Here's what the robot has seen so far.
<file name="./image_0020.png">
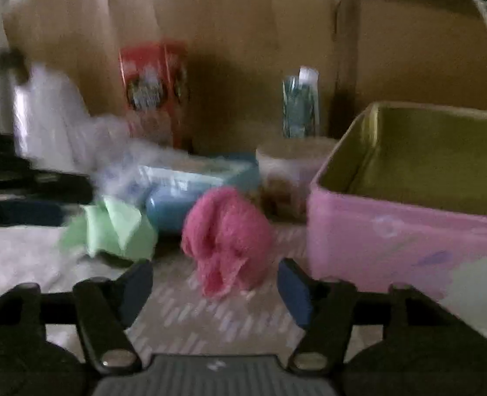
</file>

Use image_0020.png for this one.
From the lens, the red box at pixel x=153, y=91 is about 43.2 centimeters away.
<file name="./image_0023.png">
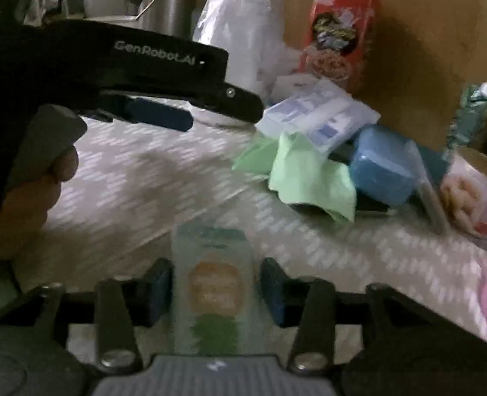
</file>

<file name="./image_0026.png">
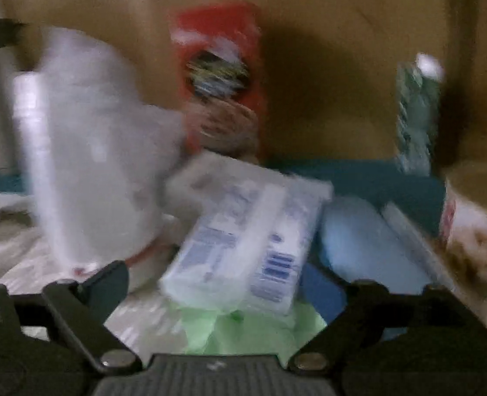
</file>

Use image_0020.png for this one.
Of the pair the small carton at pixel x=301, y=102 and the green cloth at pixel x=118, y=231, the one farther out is the small carton.
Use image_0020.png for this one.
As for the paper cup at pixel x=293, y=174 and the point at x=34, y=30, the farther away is the point at x=34, y=30.
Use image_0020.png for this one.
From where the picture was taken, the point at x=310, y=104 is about 43.2 centimeters away.
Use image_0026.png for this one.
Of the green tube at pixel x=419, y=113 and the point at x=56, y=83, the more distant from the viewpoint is the green tube at pixel x=419, y=113.
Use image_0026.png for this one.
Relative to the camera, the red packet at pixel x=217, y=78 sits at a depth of 31.3 centimeters.
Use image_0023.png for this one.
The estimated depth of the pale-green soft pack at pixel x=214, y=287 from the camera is 12.5 centimeters.
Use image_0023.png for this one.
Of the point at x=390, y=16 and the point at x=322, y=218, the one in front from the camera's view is the point at x=322, y=218.
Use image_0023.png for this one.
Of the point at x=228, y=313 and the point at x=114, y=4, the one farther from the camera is the point at x=114, y=4.
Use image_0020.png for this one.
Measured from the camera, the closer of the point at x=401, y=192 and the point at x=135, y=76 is the point at x=401, y=192.
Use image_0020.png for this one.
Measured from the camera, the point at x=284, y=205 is 28.7 centimeters away.
